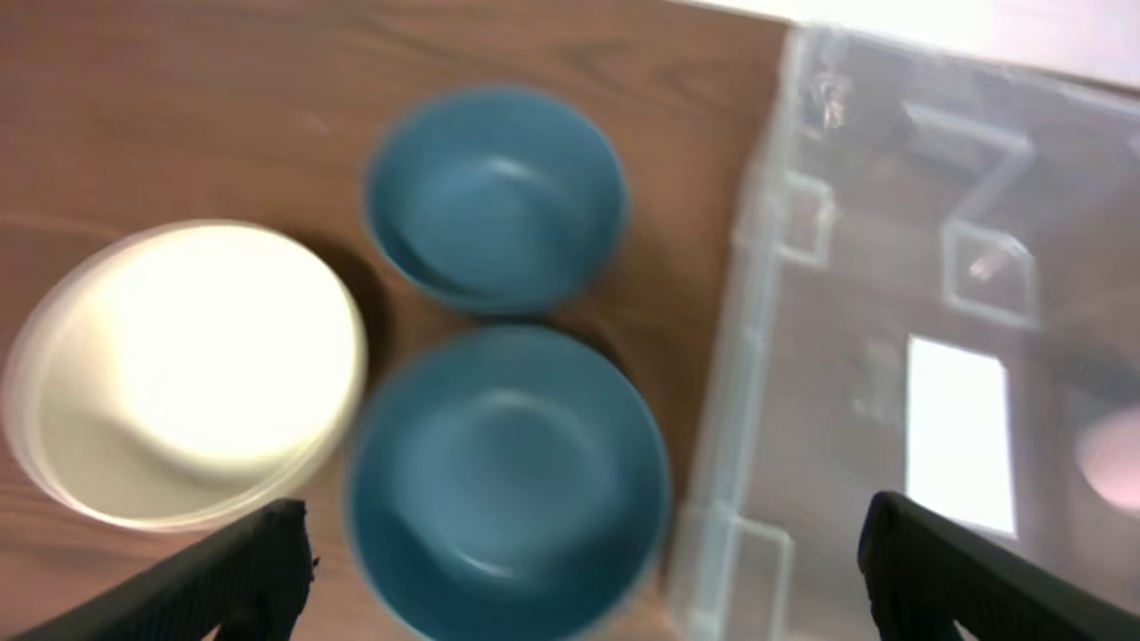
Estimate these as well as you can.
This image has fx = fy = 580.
**Question:** At what distance from the camera does the container at (928,373) appear?
A. 140 millimeters
B. 242 millimeters
C. 417 millimeters
**Answer:** C. 417 millimeters

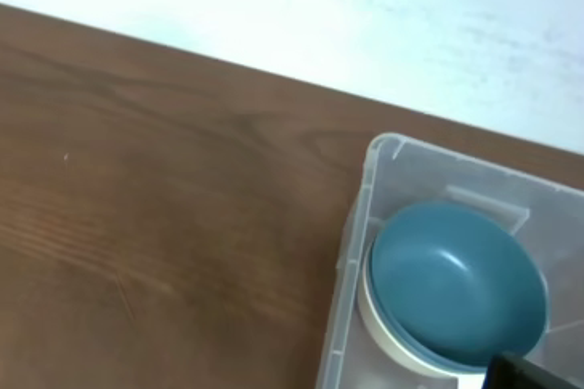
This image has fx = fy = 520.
**Question:** At what distance from the camera does the light blue cup appear?
A. 853 millimeters
B. 530 millimeters
**Answer:** B. 530 millimeters

